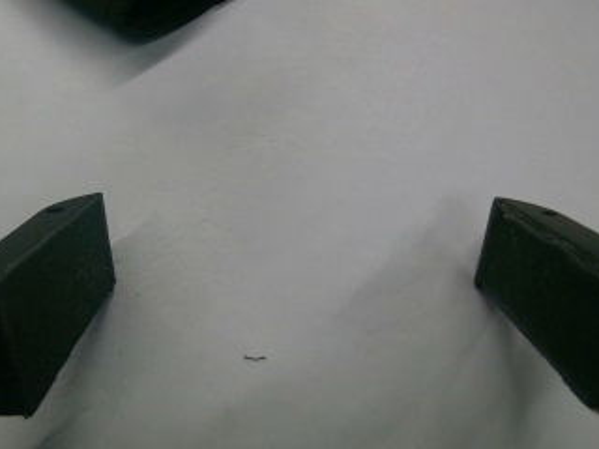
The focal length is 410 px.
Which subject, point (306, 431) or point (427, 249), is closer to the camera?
point (306, 431)

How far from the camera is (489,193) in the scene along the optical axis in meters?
0.12

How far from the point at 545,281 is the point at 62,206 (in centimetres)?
9.1

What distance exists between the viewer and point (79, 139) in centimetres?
11.1

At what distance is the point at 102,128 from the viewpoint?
0.11 metres

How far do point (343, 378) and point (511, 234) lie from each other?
0.151ft

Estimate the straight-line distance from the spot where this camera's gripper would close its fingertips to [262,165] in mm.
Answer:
22

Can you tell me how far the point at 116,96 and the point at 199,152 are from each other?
1.31 inches

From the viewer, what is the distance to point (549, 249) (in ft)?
0.23

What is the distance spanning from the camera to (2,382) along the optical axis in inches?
2.28

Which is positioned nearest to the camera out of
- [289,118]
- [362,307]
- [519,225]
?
[519,225]

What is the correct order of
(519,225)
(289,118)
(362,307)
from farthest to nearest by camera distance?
(289,118) > (362,307) > (519,225)

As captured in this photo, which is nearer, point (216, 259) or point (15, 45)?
point (216, 259)

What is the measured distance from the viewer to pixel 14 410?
5.9 cm

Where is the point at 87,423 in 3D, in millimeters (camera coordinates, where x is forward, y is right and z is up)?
(82, -45, -42)

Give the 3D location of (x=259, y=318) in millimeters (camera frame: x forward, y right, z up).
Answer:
(95, -10, -22)

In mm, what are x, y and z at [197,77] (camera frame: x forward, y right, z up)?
(124, -32, 46)

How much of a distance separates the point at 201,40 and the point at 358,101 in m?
0.06

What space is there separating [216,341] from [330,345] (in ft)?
0.09

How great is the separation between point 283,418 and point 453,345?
0.140ft

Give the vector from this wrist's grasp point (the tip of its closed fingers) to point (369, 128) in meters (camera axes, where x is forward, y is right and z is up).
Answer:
(0.010, 0.019, 0.031)

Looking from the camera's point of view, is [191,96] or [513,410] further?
[191,96]

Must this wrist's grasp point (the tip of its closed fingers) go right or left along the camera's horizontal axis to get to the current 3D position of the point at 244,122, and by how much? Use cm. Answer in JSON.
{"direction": "left", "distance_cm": 1.8}

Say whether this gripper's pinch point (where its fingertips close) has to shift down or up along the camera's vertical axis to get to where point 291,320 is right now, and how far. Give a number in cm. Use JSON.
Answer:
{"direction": "down", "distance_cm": 2.1}

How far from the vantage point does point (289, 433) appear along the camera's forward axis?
8.5 centimetres

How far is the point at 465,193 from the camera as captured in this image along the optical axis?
11.5cm

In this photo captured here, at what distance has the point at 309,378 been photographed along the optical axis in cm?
9.0
